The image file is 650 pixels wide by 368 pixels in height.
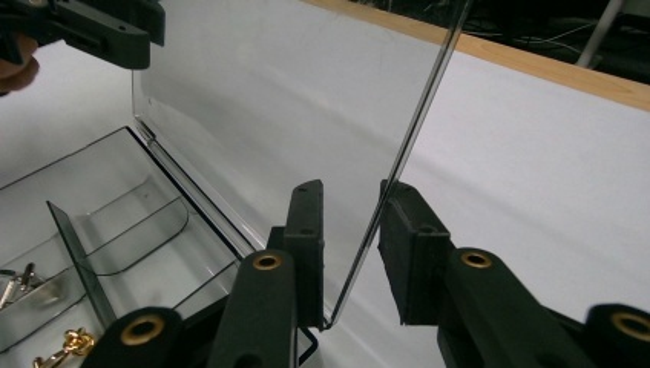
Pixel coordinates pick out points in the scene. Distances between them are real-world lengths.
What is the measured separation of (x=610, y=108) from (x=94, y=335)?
362 mm

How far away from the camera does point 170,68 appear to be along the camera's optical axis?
18.8cm

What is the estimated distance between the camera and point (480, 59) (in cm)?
30.4

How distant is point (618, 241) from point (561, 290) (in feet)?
0.16

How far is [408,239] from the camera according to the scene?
0.245 feet

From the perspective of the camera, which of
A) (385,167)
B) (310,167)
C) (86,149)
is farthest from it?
(86,149)

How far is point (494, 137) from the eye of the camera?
0.24 metres

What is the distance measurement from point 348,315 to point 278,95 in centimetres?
11.0

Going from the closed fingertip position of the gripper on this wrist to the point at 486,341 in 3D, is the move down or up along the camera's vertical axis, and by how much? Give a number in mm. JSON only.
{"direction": "down", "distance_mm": 18}

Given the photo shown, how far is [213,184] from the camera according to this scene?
0.17 meters

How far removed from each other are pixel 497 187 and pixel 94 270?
0.773ft

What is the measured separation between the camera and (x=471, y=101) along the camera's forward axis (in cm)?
26.4

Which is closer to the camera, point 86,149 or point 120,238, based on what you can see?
point 120,238

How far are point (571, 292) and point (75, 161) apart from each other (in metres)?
0.28

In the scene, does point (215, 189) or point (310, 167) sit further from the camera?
point (215, 189)

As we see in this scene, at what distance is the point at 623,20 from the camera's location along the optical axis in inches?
59.76

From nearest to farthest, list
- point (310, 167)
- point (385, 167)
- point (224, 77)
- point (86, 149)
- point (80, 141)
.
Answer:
point (385, 167), point (310, 167), point (224, 77), point (86, 149), point (80, 141)

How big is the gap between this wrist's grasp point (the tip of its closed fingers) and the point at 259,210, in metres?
0.05

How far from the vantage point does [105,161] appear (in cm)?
20.7

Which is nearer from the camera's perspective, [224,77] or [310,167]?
[310,167]

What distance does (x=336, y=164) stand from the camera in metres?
0.10

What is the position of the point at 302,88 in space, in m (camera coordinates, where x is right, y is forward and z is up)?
(-0.007, 0.102, 0.029)

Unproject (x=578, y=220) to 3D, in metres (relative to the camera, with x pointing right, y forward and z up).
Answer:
(0.143, 0.186, -0.020)

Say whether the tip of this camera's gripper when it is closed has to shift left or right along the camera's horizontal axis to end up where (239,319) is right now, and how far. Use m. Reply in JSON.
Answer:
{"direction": "left", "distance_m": 0.022}

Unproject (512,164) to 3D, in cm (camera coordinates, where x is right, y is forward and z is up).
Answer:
(12.4, 21.8, 1.2)

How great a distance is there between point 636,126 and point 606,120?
18 millimetres

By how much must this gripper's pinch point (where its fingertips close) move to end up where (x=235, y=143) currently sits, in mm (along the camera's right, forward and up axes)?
(-50, 41, 25)
